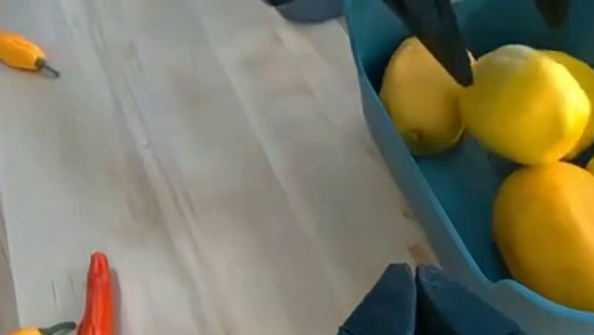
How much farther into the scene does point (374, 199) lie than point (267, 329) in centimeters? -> Looks like 4.1 centimeters.
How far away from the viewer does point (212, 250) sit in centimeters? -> Maybe 26.3 centimeters.
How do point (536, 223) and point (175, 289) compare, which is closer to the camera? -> Point (536, 223) sits closer.
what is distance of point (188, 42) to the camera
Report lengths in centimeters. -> Depth: 36.1 centimeters.
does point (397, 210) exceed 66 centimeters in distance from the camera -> nope
